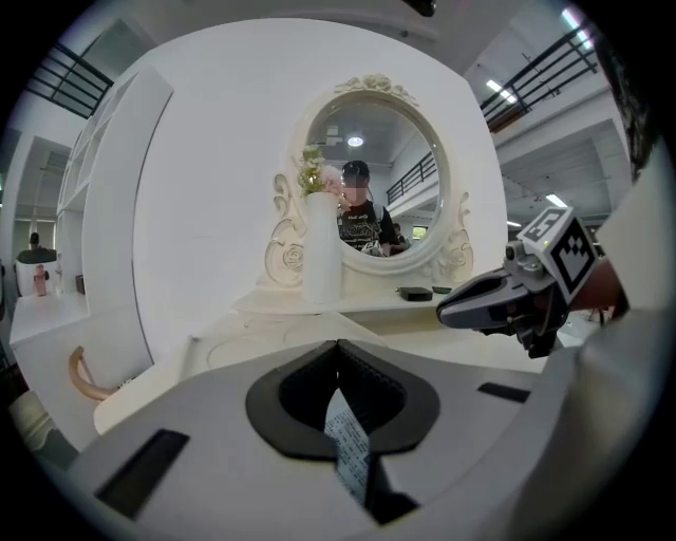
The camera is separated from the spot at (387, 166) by 441mm.
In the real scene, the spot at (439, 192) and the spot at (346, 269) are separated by 405mm, point to point.
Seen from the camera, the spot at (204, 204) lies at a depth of 408mm.
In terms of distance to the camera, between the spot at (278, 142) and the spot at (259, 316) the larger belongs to the spot at (278, 142).
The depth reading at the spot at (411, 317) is 432mm.
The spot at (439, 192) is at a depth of 447mm.
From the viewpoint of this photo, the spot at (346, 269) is 430mm away.
